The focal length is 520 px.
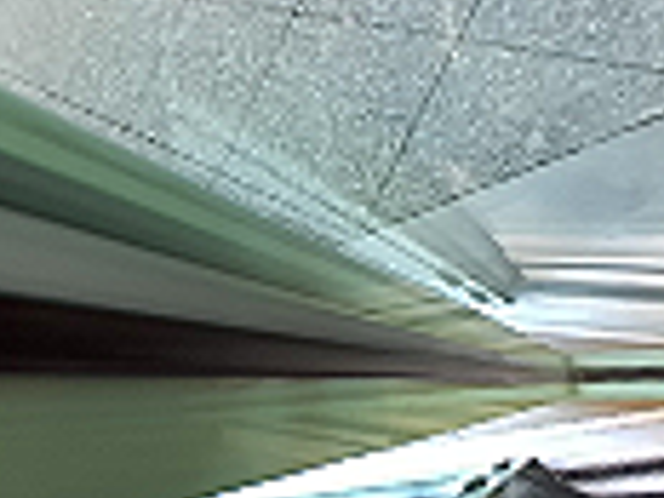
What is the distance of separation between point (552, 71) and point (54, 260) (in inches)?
41.60

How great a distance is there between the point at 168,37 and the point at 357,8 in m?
0.63

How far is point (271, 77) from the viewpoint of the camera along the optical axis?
4.352 feet

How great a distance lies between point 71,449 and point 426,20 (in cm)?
118.0

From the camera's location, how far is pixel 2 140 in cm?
13.8

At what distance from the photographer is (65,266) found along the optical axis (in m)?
0.15

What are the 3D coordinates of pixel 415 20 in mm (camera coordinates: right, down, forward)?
(178, -500, 1157)

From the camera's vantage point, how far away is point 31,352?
0.13m

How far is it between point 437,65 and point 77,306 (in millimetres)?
1095

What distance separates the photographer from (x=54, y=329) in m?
0.14

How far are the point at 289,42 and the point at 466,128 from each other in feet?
1.75

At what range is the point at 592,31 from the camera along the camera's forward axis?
39.33 inches

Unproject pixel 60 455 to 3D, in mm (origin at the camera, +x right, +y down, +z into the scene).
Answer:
(-74, 56, 132)

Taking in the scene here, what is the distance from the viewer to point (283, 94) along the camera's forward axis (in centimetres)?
130.2

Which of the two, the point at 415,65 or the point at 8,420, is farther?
the point at 415,65

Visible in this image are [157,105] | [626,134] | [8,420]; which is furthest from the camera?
[157,105]

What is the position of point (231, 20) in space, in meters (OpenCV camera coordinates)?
(-0.279, -0.639, 1.419)

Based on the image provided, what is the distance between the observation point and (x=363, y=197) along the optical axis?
1172mm

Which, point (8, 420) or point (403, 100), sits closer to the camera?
point (8, 420)

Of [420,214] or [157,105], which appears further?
[157,105]

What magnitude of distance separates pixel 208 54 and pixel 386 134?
61.5 centimetres

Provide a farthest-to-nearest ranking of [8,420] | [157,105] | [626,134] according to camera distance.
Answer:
[157,105] > [626,134] > [8,420]

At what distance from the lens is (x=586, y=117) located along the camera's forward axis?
98.2 cm
